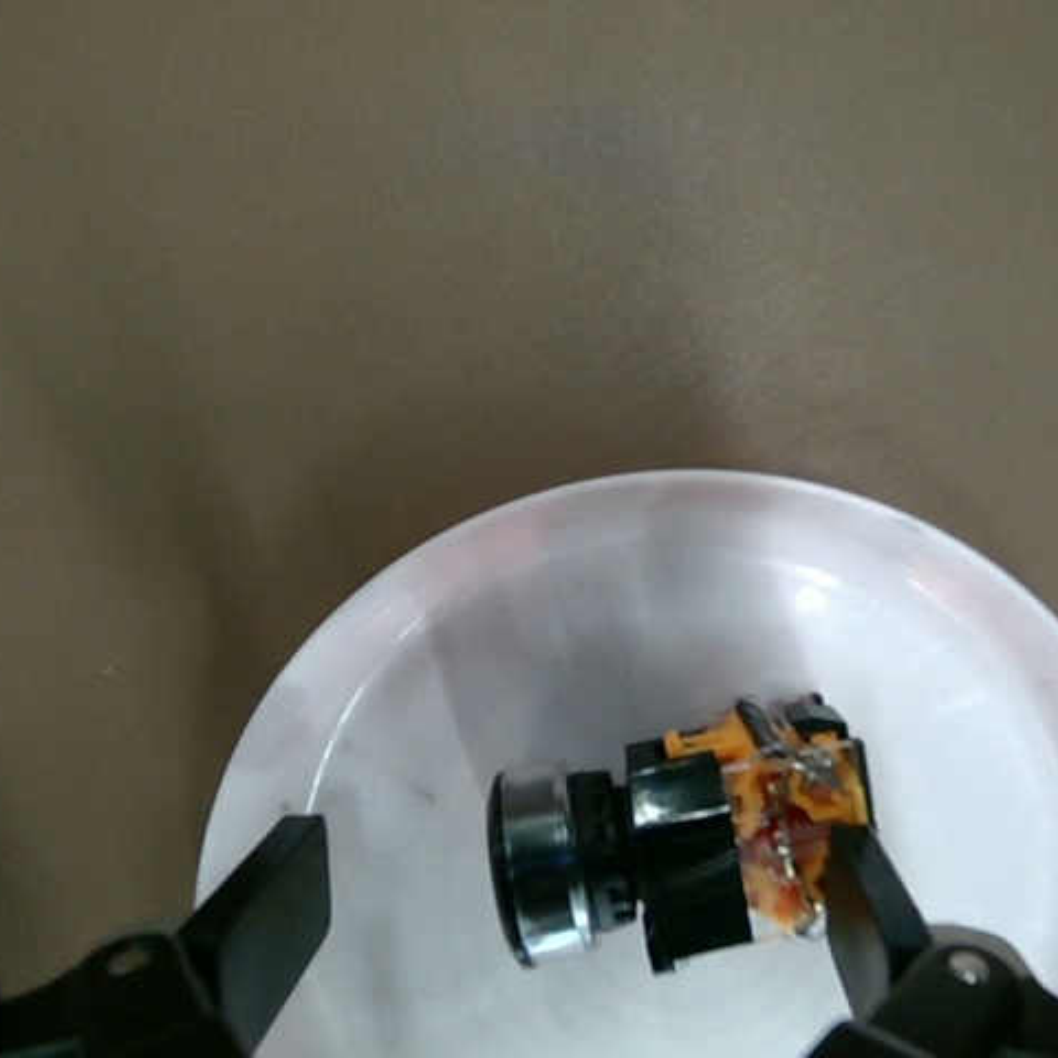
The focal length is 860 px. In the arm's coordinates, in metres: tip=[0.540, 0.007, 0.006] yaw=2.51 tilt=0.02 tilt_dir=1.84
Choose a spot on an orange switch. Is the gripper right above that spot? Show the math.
Orange switch: pixel (737, 849)
Where the gripper would land: (586, 843)
Error right in the picture ≈ 0.027 m
Error up in the picture ≈ 0.009 m
Picture right, in the arm's axes = (cos(yaw), sin(yaw)) = (cos(2.51), sin(2.51)) = (-0.807, 0.590)
Picture up, in the arm's axes = (-sin(yaw), cos(yaw)) = (-0.590, -0.807)
Move = error right × picture right + error up × picture up = 0.027 × (-0.807, 0.590) + 0.009 × (-0.590, -0.807) = (-0.027, 0.009) m
Goal = tip + move = (0.540, 0.007) + (-0.027, 0.009) = (0.513, 0.016) m
Distance to move = √((-0.027)² + 0.009²) = 0.028 m
Lined up (within 0.02 m)? 0.028 ≥ 0.02, so no
